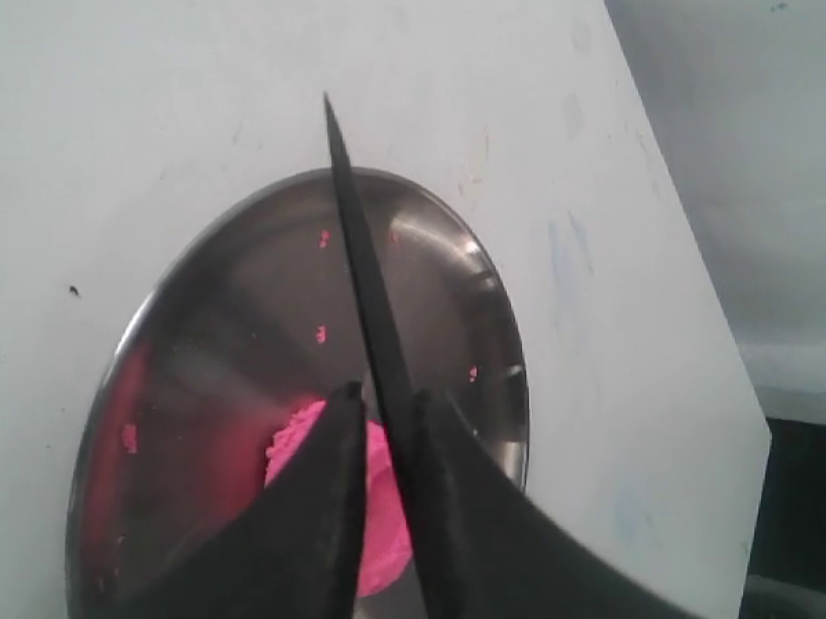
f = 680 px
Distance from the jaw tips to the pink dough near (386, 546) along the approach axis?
11.6 cm in the pointing direction.
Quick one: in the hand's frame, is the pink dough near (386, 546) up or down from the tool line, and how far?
Move 13.3 cm down.
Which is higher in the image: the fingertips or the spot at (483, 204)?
In the image, the spot at (483, 204) appears higher than the fingertips.
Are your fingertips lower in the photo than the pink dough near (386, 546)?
No.
